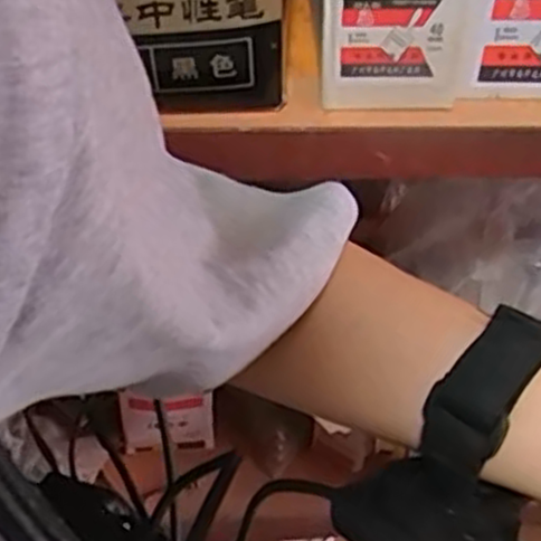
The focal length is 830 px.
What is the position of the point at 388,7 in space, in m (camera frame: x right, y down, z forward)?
(0.049, -0.110, 0.339)

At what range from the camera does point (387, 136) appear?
35.6cm

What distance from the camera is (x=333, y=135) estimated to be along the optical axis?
35.6 cm

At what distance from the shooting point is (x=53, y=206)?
0.535 feet

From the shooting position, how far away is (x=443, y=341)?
27.4cm

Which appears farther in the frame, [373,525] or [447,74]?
[447,74]

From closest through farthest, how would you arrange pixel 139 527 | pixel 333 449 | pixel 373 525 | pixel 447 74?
pixel 373 525
pixel 447 74
pixel 139 527
pixel 333 449

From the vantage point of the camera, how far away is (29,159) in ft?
0.508

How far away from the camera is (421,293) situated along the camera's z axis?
29.2cm

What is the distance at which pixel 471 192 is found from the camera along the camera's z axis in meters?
0.642

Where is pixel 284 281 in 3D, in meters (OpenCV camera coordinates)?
(0.005, 0.003, 0.258)

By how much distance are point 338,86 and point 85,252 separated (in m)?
0.226

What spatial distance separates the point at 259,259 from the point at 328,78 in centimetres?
13.8

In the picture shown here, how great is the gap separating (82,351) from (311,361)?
0.111m

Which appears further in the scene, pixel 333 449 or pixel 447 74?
pixel 333 449

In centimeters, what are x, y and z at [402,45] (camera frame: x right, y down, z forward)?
(5.8, -9.8, 35.3)

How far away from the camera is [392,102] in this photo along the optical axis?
0.377 meters

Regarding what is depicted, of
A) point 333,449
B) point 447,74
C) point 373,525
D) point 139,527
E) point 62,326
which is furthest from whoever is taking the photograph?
point 333,449

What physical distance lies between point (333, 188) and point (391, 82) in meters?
0.080

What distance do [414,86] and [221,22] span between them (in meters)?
0.092

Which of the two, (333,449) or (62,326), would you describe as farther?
(333,449)

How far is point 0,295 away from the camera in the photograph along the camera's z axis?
16.7 centimetres

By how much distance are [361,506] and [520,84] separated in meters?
0.214
